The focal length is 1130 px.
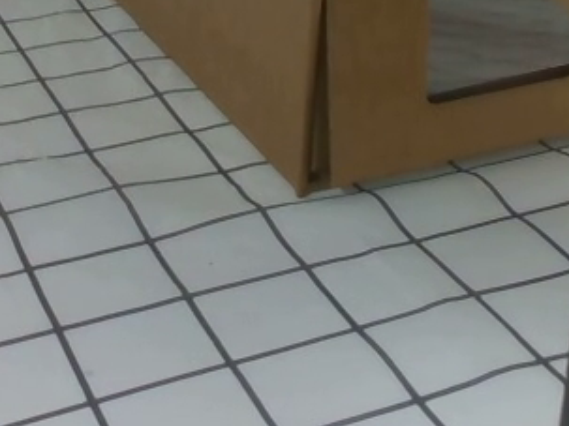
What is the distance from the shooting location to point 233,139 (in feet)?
1.671

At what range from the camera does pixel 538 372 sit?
0.391 m

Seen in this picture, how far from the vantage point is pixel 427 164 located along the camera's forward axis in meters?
0.490

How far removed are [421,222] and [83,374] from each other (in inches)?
6.30

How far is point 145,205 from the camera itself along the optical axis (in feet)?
1.507

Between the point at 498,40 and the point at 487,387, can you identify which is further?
the point at 498,40

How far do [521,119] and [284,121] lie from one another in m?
0.111

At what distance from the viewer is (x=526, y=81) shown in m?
0.500

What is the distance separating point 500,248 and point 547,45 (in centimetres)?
12.1

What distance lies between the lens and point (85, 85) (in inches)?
21.62

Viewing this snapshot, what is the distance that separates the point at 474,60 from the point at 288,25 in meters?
0.101

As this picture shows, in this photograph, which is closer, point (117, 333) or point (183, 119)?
point (117, 333)

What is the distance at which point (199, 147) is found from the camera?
0.503 meters

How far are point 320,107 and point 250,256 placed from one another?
0.069 meters

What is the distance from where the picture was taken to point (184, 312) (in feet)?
1.317

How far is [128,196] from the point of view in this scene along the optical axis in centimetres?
46.4

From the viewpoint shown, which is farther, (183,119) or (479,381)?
(183,119)

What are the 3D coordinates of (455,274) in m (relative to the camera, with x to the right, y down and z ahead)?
(0.064, 0.023, 0.435)

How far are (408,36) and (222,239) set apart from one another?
109 mm

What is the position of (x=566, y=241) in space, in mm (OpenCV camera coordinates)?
(111, 11, 459)

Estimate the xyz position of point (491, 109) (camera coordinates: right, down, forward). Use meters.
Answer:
(0.089, -0.045, 0.496)
